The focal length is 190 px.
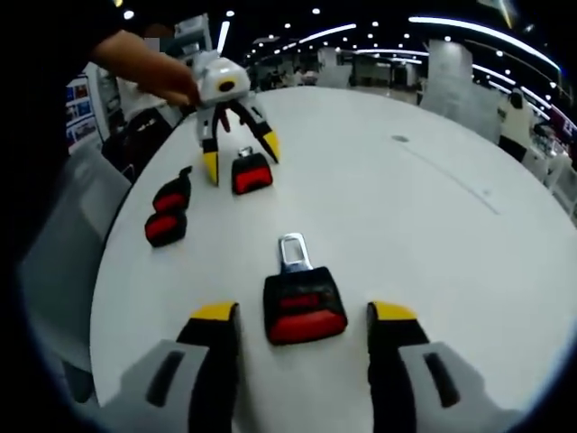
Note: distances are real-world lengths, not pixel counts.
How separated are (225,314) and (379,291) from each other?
0.357 feet

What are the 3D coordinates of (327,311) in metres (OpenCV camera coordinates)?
(0.018, 0.051, 0.097)

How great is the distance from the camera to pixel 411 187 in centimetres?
21.5

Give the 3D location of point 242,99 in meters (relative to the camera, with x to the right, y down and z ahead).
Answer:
(-0.081, -0.189, 0.244)

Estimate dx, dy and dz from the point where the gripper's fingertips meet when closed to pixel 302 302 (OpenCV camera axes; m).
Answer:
(0.000, -0.015, -0.024)

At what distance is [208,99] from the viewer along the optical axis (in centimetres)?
20.2

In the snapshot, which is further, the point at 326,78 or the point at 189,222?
the point at 326,78

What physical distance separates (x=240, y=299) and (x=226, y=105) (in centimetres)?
28.0

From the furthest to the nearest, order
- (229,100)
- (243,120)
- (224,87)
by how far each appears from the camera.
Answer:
1. (243,120)
2. (229,100)
3. (224,87)

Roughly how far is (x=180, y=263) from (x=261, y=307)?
0.100m

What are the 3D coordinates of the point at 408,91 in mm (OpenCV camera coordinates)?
(3220, -3676, 3730)

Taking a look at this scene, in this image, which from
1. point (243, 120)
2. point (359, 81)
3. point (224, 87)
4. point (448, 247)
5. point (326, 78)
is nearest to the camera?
point (448, 247)

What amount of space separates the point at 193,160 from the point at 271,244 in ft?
1.039

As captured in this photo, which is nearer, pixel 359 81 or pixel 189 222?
pixel 189 222

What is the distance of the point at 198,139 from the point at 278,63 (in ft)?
20.636

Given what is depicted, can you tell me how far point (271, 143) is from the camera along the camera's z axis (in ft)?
0.876

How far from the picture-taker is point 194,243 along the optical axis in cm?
18.4

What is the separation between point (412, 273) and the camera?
0.134 m

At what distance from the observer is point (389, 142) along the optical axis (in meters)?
0.324

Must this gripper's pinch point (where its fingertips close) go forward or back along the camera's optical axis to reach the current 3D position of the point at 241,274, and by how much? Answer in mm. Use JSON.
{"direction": "forward", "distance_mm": 27}

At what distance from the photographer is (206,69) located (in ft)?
0.561

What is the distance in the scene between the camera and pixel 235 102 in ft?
0.792

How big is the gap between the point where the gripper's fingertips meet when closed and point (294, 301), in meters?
0.028

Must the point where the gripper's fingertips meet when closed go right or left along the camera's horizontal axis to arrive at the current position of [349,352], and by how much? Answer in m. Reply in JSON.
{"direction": "right", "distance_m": 0.031}

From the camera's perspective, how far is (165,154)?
0.454 m

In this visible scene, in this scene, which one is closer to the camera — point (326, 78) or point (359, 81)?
point (326, 78)

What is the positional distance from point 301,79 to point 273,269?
5.672 meters
